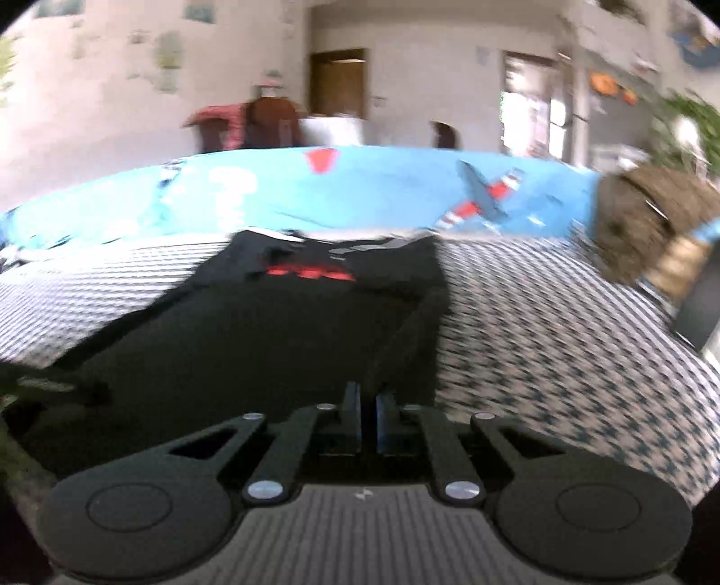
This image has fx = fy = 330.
* **pixel 575,78 z distance from camera:** 1.31 meters.
* **pixel 402,140 ↔ pixel 575,78 distance:** 2.59 meters.
* **measured distance pixel 160,121 to pixel 388,85:** 2.98 meters.
* **pixel 160,121 camera distance:** 1.46 meters.
* **depth to pixel 388,85:** 3.43 meters.
